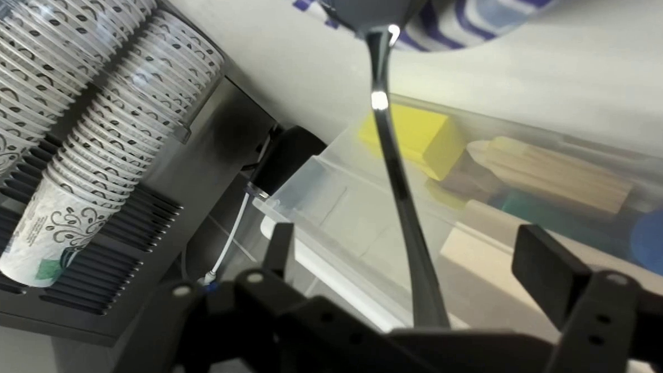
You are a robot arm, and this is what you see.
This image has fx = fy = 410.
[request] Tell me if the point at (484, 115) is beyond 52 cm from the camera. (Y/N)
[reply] N
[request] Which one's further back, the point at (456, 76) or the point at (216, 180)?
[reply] Farther: the point at (216, 180)
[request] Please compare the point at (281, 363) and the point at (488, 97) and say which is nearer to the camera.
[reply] The point at (281, 363), it seems.
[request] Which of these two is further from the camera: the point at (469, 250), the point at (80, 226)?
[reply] The point at (80, 226) is further.
